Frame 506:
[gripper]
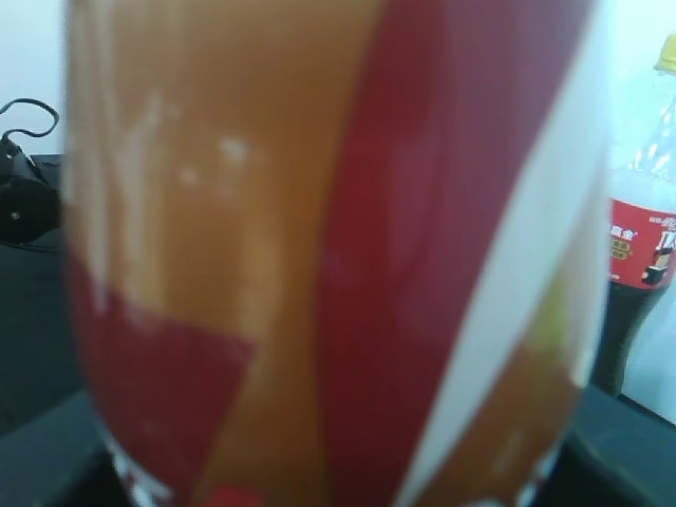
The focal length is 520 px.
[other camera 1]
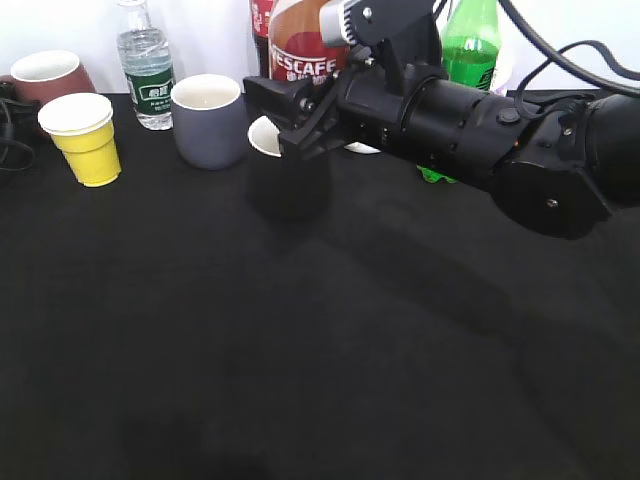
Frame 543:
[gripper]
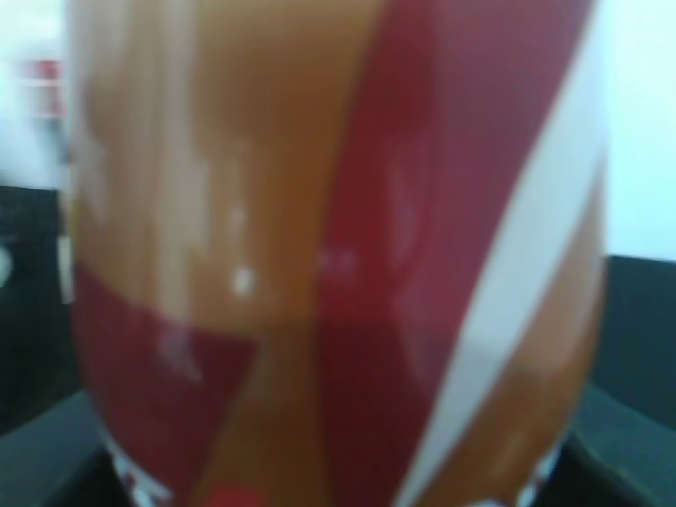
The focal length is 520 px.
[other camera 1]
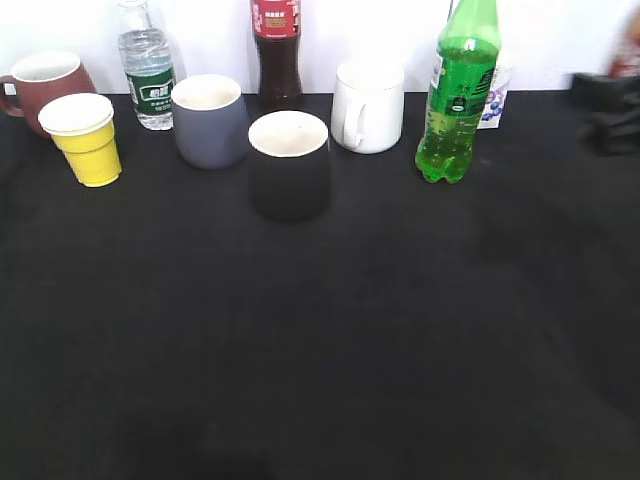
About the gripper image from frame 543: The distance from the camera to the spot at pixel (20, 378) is 30.0 centimetres.
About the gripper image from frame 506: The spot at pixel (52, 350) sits 30.5 centimetres from the camera.
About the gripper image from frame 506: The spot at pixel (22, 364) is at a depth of 29.6 centimetres.
